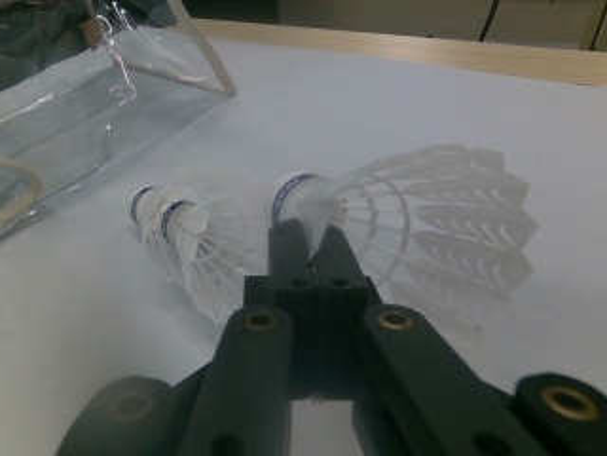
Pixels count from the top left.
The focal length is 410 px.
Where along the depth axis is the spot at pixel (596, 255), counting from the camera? 196 mm.
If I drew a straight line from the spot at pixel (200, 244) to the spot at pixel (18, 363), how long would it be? Around 110 mm.
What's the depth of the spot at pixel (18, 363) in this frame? I'd say 186 mm.
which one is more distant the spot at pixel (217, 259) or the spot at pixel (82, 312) Farther: the spot at pixel (82, 312)
